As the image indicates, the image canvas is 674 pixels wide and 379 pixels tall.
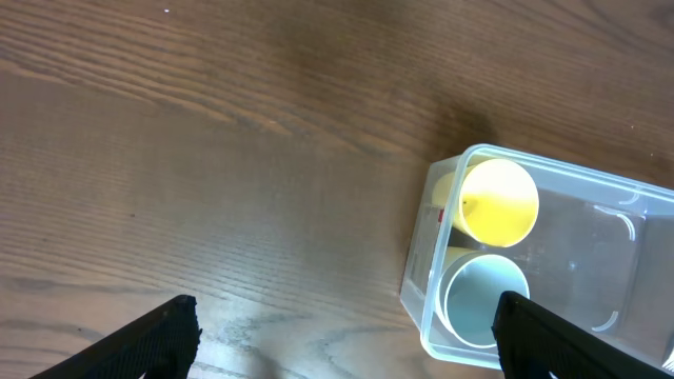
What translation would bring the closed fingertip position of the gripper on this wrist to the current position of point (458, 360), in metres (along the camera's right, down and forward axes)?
(0.100, 0.108, 0.187)

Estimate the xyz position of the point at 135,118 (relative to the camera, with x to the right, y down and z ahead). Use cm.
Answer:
(-20.2, -7.1, 33.7)

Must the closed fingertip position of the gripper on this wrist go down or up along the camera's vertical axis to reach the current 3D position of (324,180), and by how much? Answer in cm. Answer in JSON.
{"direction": "up", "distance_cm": 4.4}

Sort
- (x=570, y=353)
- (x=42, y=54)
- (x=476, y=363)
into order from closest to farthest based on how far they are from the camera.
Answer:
1. (x=570, y=353)
2. (x=476, y=363)
3. (x=42, y=54)

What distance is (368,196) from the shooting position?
0.373 metres

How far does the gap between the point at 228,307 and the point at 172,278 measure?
6.4 cm

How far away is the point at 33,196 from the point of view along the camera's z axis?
32.6 centimetres

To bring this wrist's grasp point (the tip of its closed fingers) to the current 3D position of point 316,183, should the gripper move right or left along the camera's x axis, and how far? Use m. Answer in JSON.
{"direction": "left", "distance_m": 0.023}

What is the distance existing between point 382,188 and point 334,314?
146 millimetres

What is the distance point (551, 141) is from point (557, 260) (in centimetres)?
14.3

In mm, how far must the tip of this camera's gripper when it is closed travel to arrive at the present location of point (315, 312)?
292

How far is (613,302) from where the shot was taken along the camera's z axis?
1.385 ft

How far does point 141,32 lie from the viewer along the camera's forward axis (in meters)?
0.335

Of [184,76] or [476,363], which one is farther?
[184,76]

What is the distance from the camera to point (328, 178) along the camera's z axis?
1.201 feet

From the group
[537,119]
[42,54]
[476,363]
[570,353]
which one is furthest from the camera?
[537,119]

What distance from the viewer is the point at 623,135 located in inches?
16.38

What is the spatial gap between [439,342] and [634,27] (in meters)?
0.444

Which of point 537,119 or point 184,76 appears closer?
point 184,76

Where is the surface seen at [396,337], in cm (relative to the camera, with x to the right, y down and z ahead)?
(6.4, 16.6, 38.3)

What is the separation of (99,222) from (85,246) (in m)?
0.027

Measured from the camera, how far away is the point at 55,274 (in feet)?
1.087

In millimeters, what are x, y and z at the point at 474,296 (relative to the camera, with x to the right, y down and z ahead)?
(122, 96, 308)

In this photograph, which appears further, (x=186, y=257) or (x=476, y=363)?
(x=186, y=257)

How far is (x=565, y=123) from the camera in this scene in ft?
1.326

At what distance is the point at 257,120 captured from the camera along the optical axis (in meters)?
0.354

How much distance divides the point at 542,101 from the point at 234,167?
0.360m
